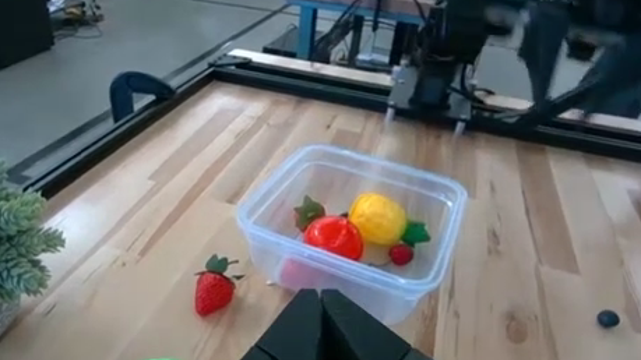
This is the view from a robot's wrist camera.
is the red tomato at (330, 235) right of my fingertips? Yes
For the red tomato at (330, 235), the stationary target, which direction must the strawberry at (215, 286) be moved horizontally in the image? Right
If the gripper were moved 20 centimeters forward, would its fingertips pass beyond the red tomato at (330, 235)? No
